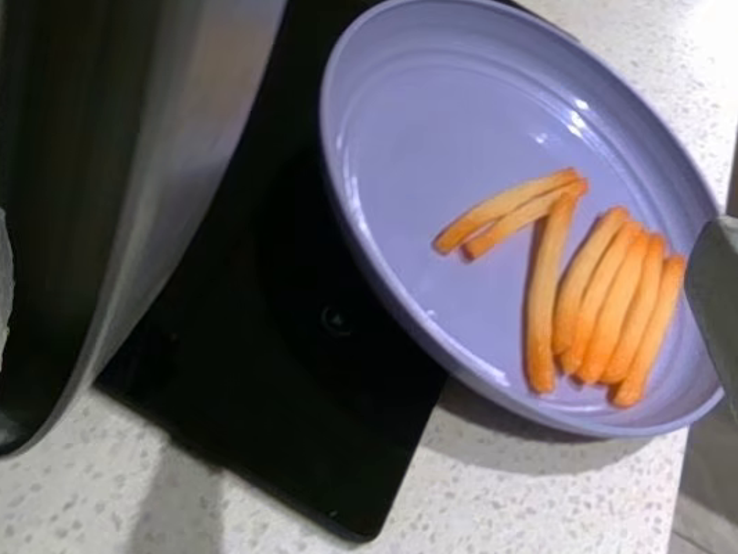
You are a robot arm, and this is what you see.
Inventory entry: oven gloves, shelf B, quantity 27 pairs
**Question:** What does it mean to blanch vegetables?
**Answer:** Boil briefly, then cool quickly

**Question:** What depth would a depth sensor at the camera report for the plate at pixel x=439, y=126?
**Answer:** 0.382 metres

**Question:** How far does the camera sit from the spot at x=639, y=317?
**Answer:** 0.369 metres

**Question:** Of the spot at x=280, y=358 and the spot at x=627, y=256, which one is farther from the camera?
**Answer:** The spot at x=627, y=256

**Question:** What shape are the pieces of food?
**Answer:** They are long, thin sticks with blunt ends.

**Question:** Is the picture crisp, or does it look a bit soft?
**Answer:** It looks a bit soft, with fine details smeared.

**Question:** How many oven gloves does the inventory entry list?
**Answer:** 27 pairs

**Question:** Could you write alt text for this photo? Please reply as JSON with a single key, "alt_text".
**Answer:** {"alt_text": "A purple dish holding a few fries, resting partly on a flat black object on a pale speckled counter."}

**Question:** Between the spot at x=280, y=358 and the spot at x=572, y=295, how far is it?
**Answer:** 0.123 metres

